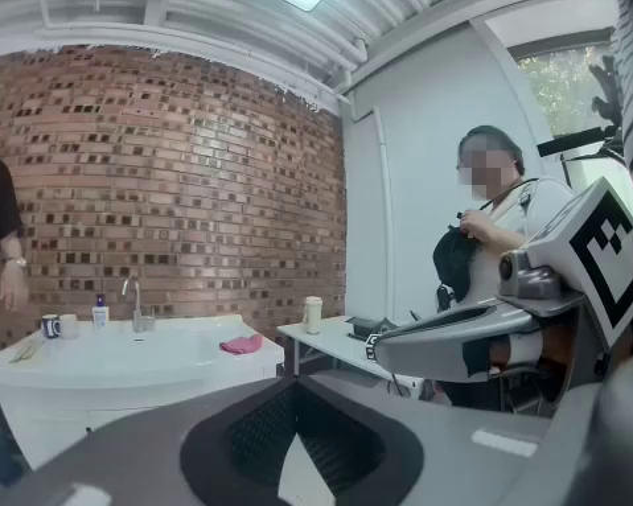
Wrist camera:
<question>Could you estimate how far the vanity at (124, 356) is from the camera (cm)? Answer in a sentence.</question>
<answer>I'd say 42.7 centimeters.</answer>
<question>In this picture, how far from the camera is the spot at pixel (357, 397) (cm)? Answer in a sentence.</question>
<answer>I'd say 7.3 centimeters.</answer>
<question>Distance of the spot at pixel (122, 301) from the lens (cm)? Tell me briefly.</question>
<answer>65.8 centimeters.</answer>
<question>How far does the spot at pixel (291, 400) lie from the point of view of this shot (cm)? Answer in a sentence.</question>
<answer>Its depth is about 8.6 centimeters.</answer>
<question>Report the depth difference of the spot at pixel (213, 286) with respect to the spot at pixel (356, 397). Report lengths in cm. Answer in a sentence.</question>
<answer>The spot at pixel (213, 286) sits 88.6 centimeters further back.</answer>
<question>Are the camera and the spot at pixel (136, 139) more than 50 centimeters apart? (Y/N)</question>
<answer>Y</answer>
